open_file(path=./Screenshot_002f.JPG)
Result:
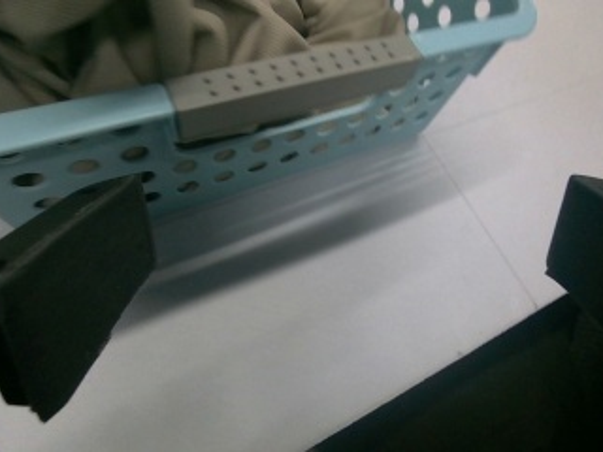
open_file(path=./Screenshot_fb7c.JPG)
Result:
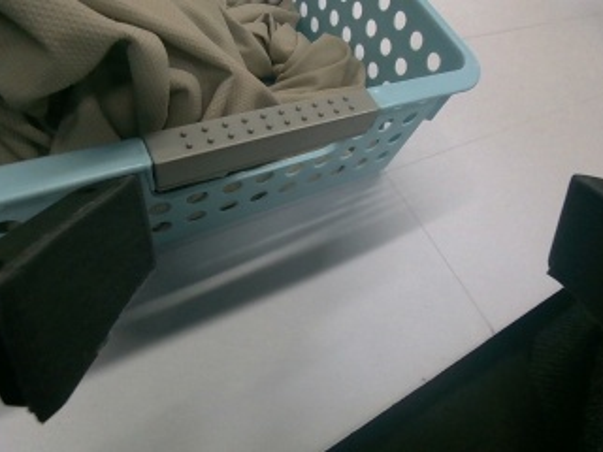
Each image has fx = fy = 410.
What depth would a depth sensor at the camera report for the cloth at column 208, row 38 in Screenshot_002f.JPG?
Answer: 114 mm
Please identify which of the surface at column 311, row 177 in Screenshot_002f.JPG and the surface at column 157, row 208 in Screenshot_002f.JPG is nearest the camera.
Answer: the surface at column 157, row 208 in Screenshot_002f.JPG
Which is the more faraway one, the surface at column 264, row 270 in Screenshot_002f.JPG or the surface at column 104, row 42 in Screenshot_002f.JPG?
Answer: the surface at column 264, row 270 in Screenshot_002f.JPG
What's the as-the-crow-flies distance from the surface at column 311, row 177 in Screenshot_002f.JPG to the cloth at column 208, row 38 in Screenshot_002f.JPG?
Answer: 94 mm
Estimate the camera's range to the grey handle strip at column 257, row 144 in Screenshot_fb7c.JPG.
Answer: 127 mm
